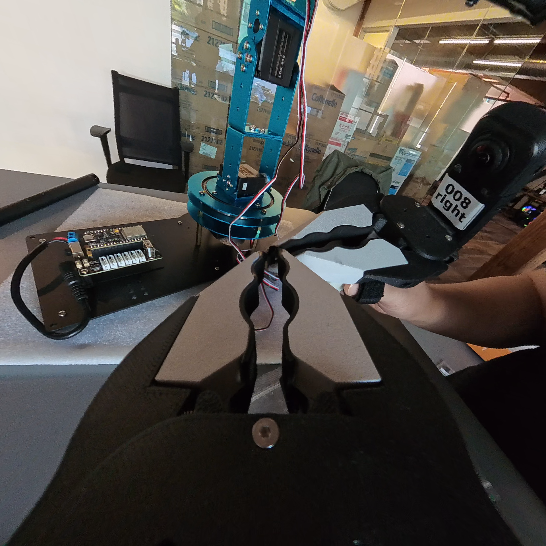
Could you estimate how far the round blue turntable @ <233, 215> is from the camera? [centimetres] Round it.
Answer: 25 centimeters
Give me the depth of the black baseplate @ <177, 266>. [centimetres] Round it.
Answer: 26 centimeters
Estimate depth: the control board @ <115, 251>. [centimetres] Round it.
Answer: 22 centimeters
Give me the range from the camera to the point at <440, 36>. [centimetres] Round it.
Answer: 292 centimeters
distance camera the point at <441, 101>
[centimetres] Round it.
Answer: 258 centimeters
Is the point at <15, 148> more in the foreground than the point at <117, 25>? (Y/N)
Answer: N
